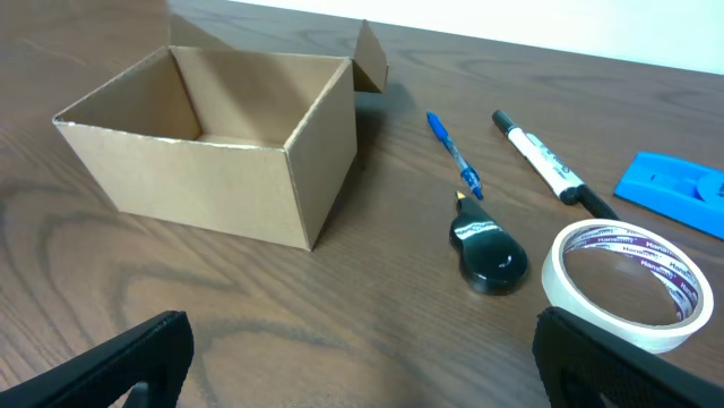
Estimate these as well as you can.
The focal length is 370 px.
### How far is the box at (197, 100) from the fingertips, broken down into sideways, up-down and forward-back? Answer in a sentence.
Go 0.170 meters to the left, 0.010 meters up and 0.318 meters forward.

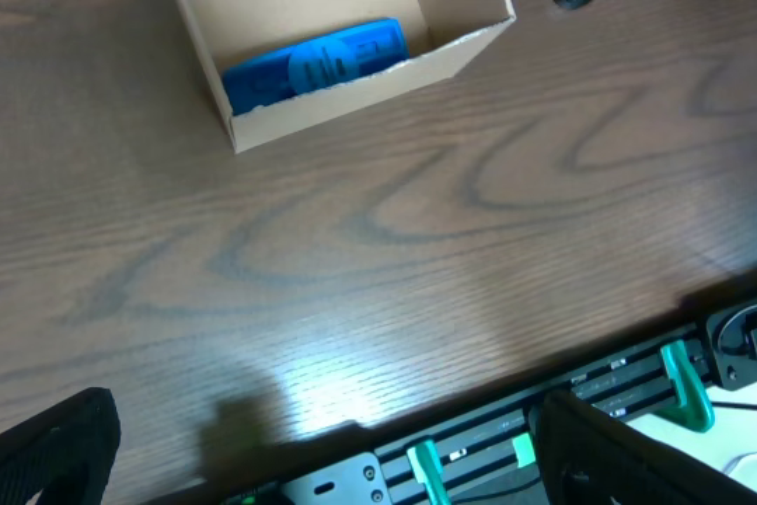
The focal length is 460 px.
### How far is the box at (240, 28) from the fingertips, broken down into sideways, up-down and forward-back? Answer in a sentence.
Go 0.065 meters to the left, 0.074 meters up and 0.326 meters forward.

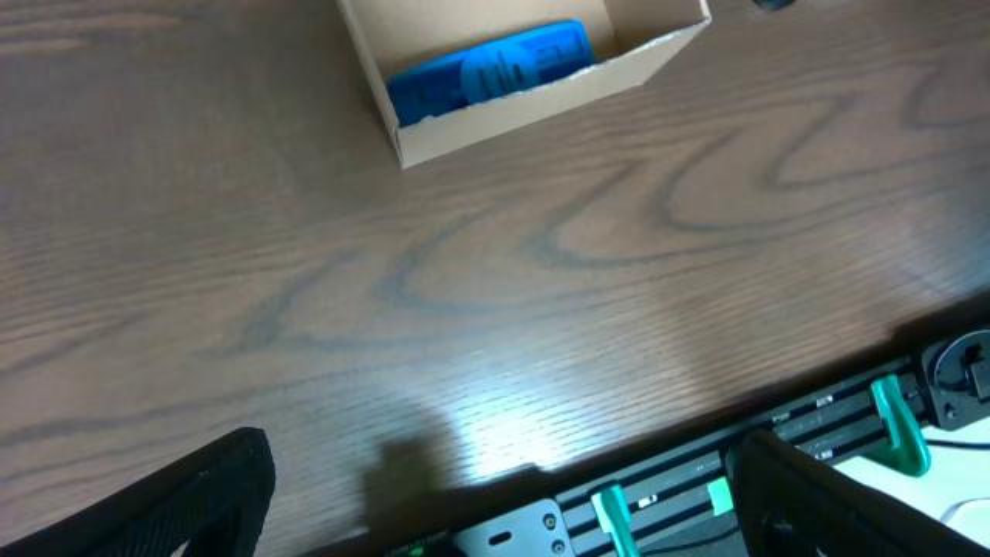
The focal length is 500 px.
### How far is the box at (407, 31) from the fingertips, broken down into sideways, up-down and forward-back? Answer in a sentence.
Go 0.065 meters to the left, 0.074 meters up and 0.326 meters forward.

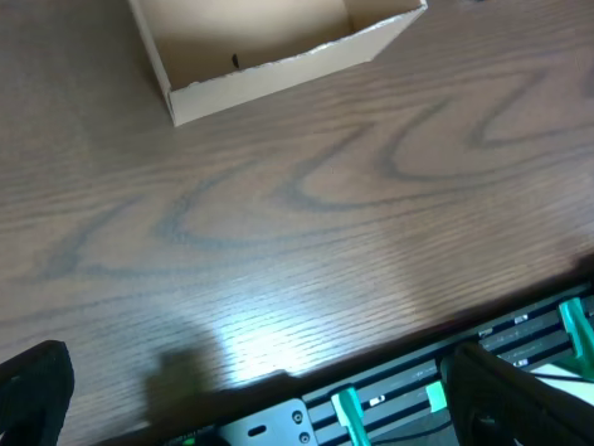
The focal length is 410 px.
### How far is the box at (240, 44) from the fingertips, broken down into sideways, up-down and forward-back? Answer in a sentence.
Go 0.013 meters to the left, 0.053 meters up and 0.323 meters forward.

